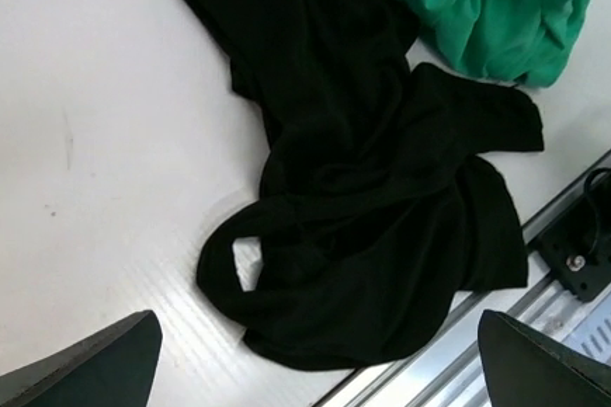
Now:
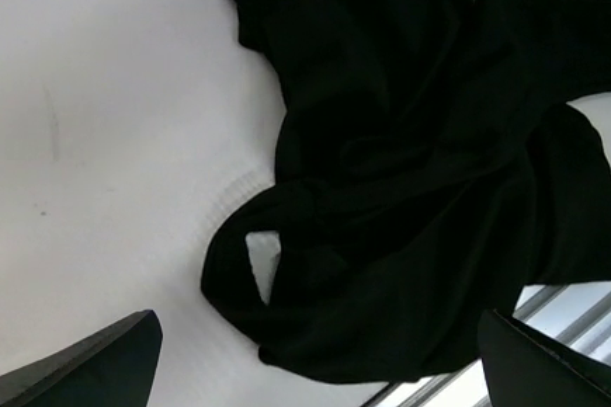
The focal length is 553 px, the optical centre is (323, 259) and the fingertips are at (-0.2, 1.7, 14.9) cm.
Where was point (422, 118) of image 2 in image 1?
[379, 153]
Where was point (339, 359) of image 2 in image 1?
[317, 340]
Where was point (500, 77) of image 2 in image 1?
[435, 126]
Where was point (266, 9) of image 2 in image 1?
[260, 63]
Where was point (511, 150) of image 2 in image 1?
[446, 178]
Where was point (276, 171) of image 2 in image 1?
[260, 190]
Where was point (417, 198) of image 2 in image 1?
[377, 212]
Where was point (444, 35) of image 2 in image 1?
[393, 95]
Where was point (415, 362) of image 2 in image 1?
[375, 349]
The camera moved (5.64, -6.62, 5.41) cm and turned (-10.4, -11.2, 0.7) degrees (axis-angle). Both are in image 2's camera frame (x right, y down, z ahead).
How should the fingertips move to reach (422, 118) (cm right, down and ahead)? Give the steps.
In image 1: (379, 153)
Lens distortion: small
With the camera's turn undone = (379, 153) rotated by (10.4, 11.2, -0.7) degrees = (496, 35)
Shift in y = 35 − 118 = -83 px
Pixels from centre = 35 − 259 = -224 px
Depth = (focal length × move down − pixels from centre × move ahead) / shift = (553 × (-6.62) − (-224) × 5.41) / (-83) = (-3660.86 − (-1211.84)) / (-83) = -2449.02 / (-83) = 29.5 cm
Right of the camera = (x − centre x) × depth / focal length = (422 − 323) × 29.5 / 553 = 5.3 cm
Down from the camera = (y − centre y) × depth / focal length = (118 − 259) × 29.5 / 553 = -7.5 cm
Offset = (right, down, depth) − fingertips = (5.3, -7.5, 29.5) − (-0.2, 1.7, 14.9) = (5.5, -9.2, 14.6) cm
Between the fingers? no
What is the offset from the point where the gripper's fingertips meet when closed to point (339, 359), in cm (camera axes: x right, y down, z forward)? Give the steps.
In image 1: (317, 340)
Lens distortion: small
With the camera's turn undone = (317, 340) rotated by (10.4, 11.2, -0.7) degrees = (426, 239)
Shift in y = 239 − 359 = -120 px
Pixels from centre = 239 − 259 = -20 px
Depth = (focal length × move down − pixels from centre × move ahead) / shift = (553 × (-6.62) − (-20) × 5.41) / (-120) = (-3660.86 − (-108.2)) / (-120) = -3552.66 / (-120) = 29.6 cm
Right of the camera = (x − centre x) × depth / focal length = (339 − 323) × 29.6 / 553 = 0.9 cm
Down from the camera = (y − centre y) × depth / focal length = (359 − 259) × 29.6 / 553 = 5.4 cm
Offset = (right, down, depth) − fingertips = (0.9, 5.4, 29.6) − (-0.2, 1.7, 14.9) = (1.1, 3.7, 14.7) cm
Between the fingers? no
